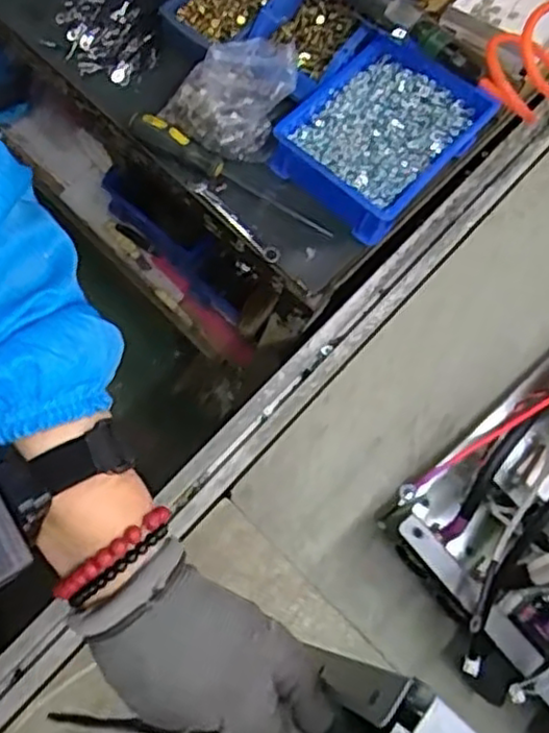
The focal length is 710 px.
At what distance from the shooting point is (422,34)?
710 mm

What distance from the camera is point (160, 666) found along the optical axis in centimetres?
33.1

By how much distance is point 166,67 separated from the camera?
0.762 m

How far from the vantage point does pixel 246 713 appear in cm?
32.9

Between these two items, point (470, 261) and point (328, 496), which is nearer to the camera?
point (328, 496)

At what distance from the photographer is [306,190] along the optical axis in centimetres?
74.8

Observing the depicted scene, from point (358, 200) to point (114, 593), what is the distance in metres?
0.461

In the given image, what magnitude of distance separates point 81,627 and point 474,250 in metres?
0.575

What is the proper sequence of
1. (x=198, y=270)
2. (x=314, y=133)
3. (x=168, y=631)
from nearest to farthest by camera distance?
(x=168, y=631) → (x=314, y=133) → (x=198, y=270)

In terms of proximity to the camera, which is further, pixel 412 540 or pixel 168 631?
pixel 412 540

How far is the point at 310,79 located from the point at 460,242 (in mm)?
232

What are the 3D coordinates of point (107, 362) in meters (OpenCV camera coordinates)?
(-0.084, -0.002, 0.355)

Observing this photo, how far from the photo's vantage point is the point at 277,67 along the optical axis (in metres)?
0.712

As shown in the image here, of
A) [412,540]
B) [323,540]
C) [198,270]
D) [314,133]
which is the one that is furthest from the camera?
[198,270]

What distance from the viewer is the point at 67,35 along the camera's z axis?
0.746 meters

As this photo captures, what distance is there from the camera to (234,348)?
113.8 centimetres

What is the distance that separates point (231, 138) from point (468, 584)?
45.4 cm

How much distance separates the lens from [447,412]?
72.3cm

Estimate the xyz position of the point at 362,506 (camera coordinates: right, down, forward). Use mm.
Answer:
(75, 122, 671)

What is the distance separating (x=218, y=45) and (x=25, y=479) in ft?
1.858

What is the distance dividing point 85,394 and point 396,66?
56.5cm

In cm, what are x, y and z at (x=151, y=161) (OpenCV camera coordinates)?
(-13.0, -21.8, 72.8)

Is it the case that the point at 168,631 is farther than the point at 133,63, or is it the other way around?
the point at 133,63
